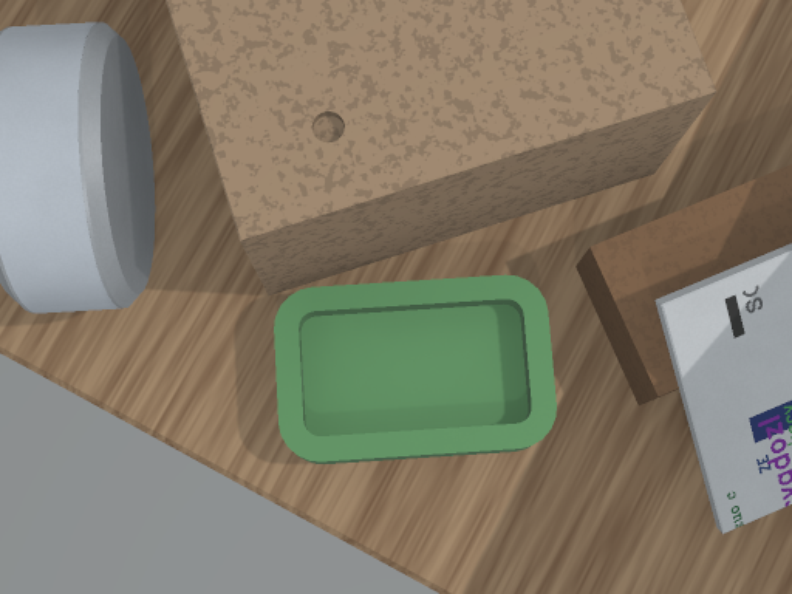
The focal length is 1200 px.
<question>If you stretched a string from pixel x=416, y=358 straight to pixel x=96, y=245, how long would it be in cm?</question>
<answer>11.1cm.</answer>
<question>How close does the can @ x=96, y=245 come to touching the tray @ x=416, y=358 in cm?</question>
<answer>4.1cm.</answer>
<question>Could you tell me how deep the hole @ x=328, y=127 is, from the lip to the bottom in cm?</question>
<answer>0.4cm.</answer>
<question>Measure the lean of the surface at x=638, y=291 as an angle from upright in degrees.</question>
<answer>90°.</answer>
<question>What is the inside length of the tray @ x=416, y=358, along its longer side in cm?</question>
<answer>7.1cm.</answer>
